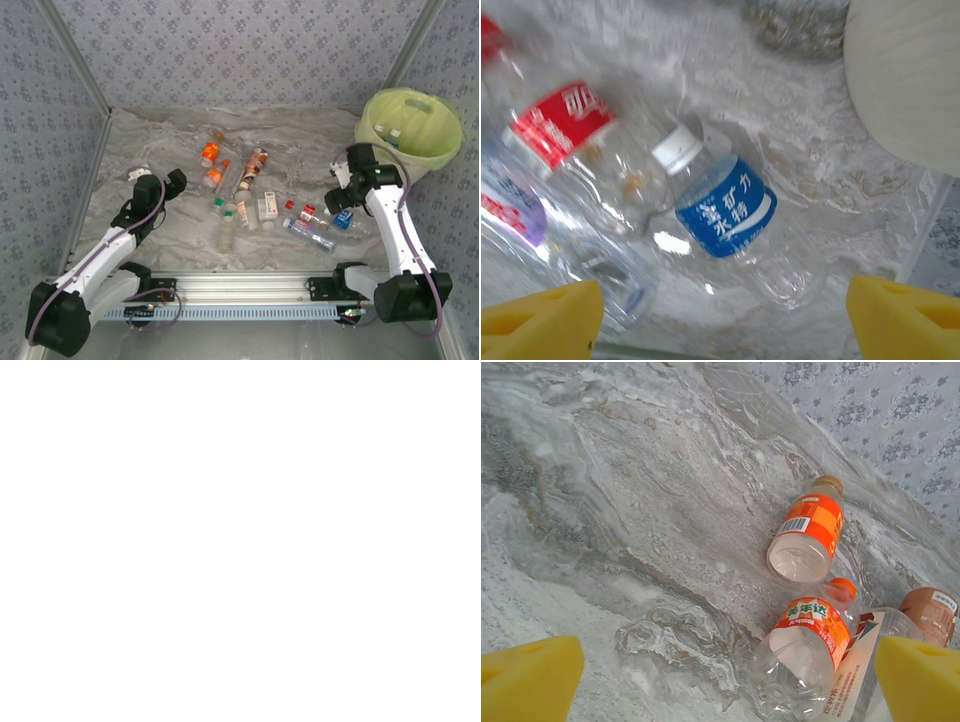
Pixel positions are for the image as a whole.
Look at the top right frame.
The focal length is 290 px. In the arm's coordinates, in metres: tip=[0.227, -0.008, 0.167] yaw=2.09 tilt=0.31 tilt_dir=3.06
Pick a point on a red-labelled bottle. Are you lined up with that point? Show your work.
Red-labelled bottle: at (562, 128)
Where the gripper would land: (695, 208)
Offset right in the image ≈ -0.073 m
Offset up in the image ≈ 0.052 m
Image right, in the arm's axes = (cos(yaw), sin(yaw)) = (cos(2.09), sin(2.09)) = (-0.496, 0.868)
Image up, in the arm's axes = (-sin(yaw), cos(yaw)) = (-0.868, -0.496)
Move = offset right × image right + offset up × image up = -0.073 × (-0.496, 0.868) + 0.052 × (-0.868, -0.496) = (-0.009, -0.089) m
Goal = tip + move = (0.227, -0.008) + (-0.009, -0.089) = (0.218, -0.097) m
Length of the move = √((-0.009)² + (-0.089)²) = 0.089 m
Lined up (within 0.02 m)? 0.089 ≥ 0.02, so no
